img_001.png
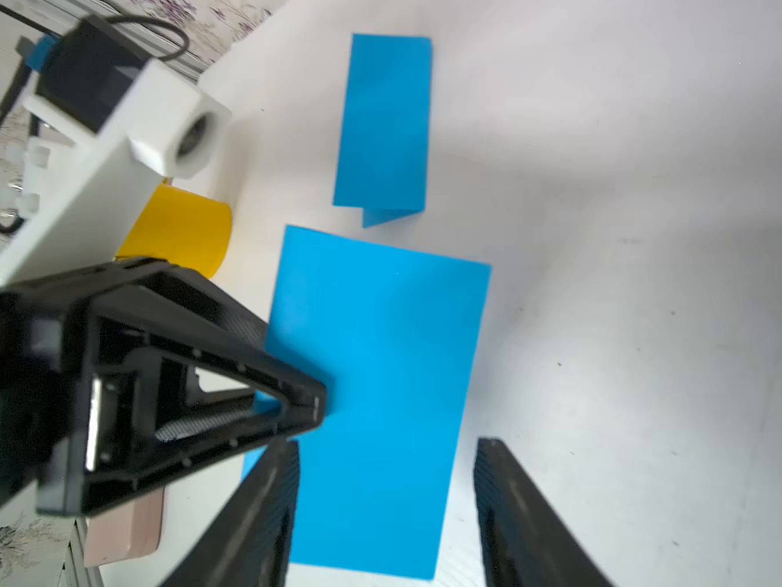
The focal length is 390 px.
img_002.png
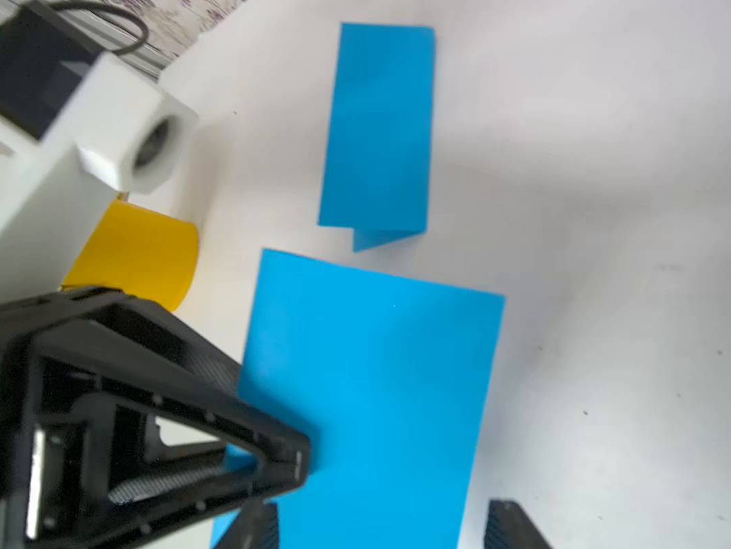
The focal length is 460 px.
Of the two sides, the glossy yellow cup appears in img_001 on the left.
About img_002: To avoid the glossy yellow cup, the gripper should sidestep right.
